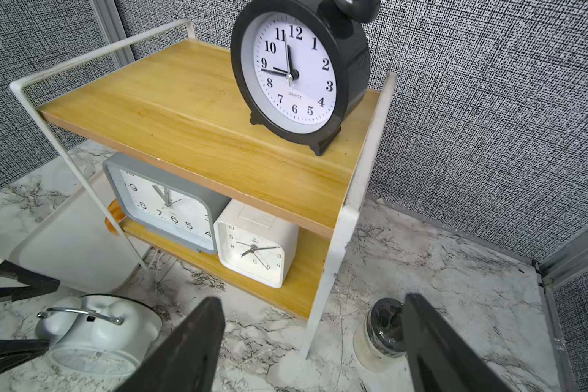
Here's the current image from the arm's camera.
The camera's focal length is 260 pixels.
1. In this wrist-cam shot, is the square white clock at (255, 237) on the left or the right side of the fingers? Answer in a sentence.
In the photo, the square white clock at (255, 237) is found to the left of the gripper.
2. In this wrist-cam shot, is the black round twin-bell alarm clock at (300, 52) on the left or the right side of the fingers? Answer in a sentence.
In the photo, the black round twin-bell alarm clock at (300, 52) is found to the left of the gripper.
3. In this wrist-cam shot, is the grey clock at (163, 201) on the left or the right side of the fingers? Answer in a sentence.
In the photo, the grey clock at (163, 201) is found to the left of the gripper.
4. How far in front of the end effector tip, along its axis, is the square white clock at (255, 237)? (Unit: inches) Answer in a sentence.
Ignoring sideways offset, the square white clock at (255, 237) is ahead of the fingertips along the approach axis by 6 inches.
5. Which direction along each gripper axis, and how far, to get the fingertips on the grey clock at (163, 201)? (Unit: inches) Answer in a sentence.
In the tool frame, the offset from the fingertips to the grey clock at (163, 201) is 7 inches left, 3 inches down and 8 inches forward.
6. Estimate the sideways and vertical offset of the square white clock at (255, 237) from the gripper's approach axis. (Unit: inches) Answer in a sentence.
Aligning the claw with the square white clock at (255, 237) in the gripper's frame takes 3 inches left and 4 inches down.
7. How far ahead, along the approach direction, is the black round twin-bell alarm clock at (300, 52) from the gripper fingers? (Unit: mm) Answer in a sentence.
The forward distance from the fingertips along the gripper's pointing direction to the black round twin-bell alarm clock at (300, 52) is 127 millimeters.
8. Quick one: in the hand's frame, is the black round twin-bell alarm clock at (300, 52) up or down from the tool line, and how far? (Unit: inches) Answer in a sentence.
The gripper's vertical error to the black round twin-bell alarm clock at (300, 52), expressed in its own frame, is 3 inches up.
